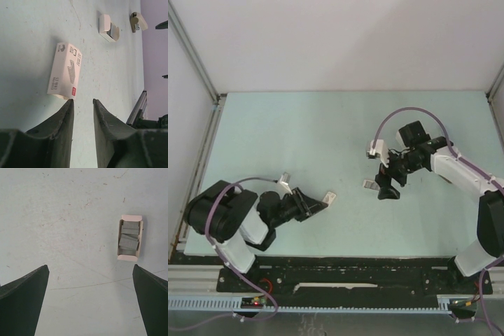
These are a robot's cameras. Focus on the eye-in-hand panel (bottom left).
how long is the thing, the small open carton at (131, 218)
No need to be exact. approximately 65 mm
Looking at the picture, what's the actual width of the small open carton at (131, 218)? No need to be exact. approximately 34 mm
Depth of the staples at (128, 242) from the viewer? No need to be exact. approximately 219 mm
